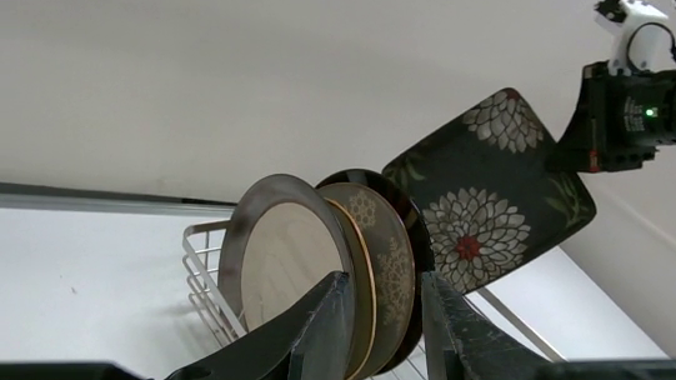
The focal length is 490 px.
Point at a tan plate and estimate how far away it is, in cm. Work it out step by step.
Location: (381, 228)
Edge pixels: (360, 185), (389, 360)
Apparent span = √((389 - 360)² + (360 - 185)²) = 177 px
Physical span ≈ 17.4 cm
Distance from the camera = focal length · physical span / apparent span = 490 · 17.4 / 177 = 48.2 cm
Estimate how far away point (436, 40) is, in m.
0.759
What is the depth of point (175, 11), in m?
0.591
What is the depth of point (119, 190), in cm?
69.0
